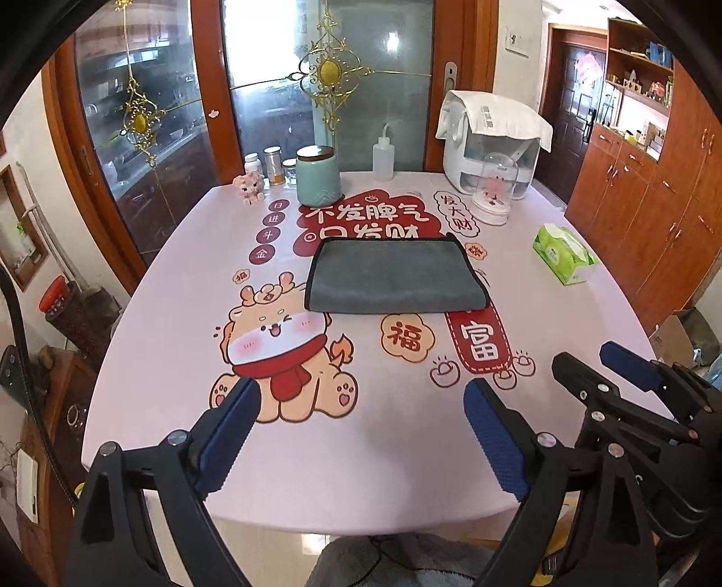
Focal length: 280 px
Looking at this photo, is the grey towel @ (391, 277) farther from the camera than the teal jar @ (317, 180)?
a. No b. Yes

a.

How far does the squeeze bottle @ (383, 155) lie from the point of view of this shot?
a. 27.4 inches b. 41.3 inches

a.

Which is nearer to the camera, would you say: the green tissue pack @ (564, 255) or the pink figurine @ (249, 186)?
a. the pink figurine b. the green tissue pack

b.

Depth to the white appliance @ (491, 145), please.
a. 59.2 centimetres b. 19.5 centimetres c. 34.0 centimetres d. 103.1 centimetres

a.

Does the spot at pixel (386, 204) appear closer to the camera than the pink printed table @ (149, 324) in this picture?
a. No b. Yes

a.

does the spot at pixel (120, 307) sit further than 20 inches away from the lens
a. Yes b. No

a.

